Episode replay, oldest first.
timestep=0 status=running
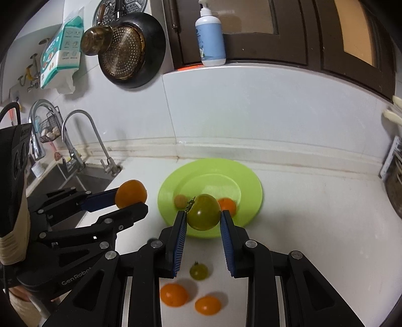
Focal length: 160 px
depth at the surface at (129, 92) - 37 cm
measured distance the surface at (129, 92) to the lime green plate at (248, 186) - 41 cm
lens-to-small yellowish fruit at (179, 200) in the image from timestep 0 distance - 30 cm
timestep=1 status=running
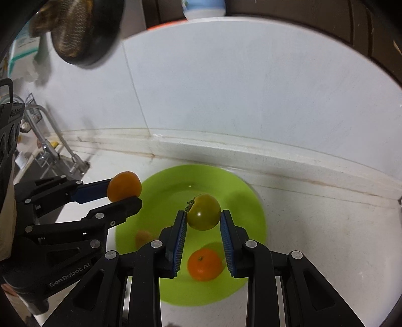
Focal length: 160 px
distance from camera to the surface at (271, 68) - 14 cm
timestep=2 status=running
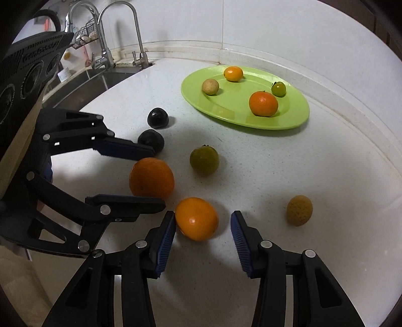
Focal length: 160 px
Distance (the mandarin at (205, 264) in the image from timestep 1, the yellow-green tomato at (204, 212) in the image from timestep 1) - 8 cm
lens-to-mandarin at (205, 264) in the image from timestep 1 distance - 15 cm
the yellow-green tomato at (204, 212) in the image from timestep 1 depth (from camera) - 11 cm
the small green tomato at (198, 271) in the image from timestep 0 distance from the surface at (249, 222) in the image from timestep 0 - 13 cm
